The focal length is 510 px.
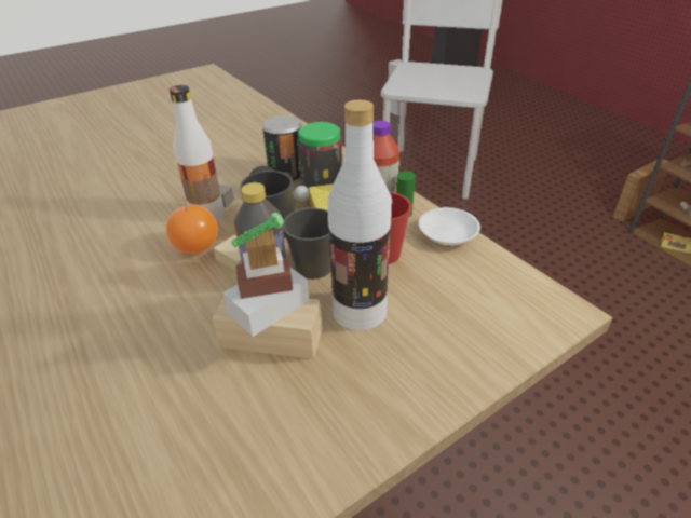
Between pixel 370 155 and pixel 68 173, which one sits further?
pixel 68 173

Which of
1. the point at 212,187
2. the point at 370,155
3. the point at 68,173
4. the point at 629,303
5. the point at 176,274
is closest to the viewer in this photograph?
the point at 370,155

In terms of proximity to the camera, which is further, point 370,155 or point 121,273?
point 121,273

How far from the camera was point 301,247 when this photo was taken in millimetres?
732

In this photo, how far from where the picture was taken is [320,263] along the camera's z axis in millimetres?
758

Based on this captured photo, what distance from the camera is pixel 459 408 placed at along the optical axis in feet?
1.96

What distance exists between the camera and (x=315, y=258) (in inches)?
29.40

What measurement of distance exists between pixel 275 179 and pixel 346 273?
1.004 ft

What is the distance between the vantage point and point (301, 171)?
0.94 meters

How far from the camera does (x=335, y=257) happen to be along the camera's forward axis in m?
0.64

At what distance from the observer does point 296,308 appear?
0.65m

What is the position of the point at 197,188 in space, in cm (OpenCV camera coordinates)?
(-24.8, -11.8, 85.5)

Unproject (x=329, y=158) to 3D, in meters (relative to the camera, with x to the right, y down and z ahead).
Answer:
(-0.028, -0.180, 0.911)

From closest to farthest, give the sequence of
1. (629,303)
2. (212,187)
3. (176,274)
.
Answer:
(176,274)
(212,187)
(629,303)

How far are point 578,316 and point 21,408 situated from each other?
0.72 m

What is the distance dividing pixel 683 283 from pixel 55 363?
2014mm

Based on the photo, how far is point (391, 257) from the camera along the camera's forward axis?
0.79 m

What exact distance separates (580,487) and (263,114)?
4.012 feet

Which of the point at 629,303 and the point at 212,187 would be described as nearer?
the point at 212,187

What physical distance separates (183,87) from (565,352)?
2.186ft

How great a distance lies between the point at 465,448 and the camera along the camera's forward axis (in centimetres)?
137.6

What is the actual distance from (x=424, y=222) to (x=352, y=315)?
263mm

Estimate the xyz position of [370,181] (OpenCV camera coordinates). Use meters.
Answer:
(0.028, -0.086, 0.572)
